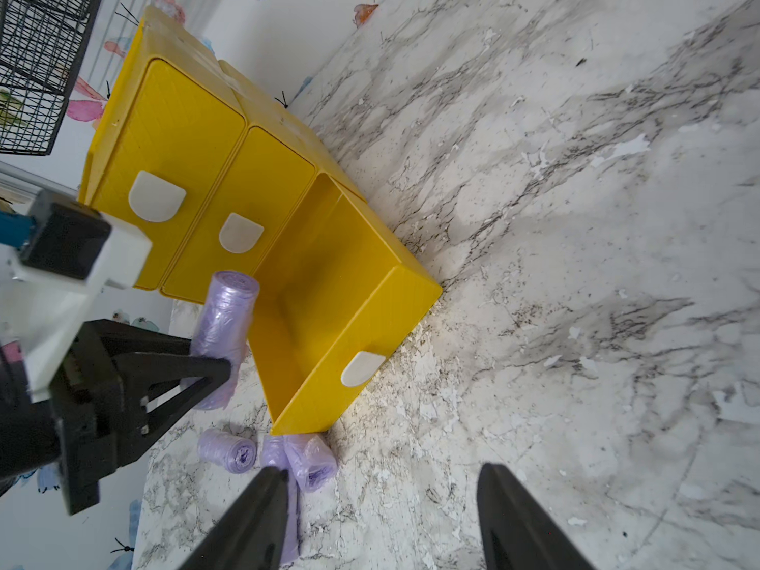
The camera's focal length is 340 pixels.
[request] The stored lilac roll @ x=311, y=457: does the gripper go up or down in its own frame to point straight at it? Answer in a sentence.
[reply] Move down.
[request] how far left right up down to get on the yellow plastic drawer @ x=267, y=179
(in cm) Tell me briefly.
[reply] Just 10.0 cm left and 3.4 cm up.
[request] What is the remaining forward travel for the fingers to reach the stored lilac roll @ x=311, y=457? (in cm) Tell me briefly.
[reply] Roughly 14.9 cm.
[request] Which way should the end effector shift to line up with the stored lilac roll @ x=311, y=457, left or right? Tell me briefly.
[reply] Left, judging by the image.
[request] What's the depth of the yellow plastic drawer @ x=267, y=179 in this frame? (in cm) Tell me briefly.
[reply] Depth: 31.5 cm.
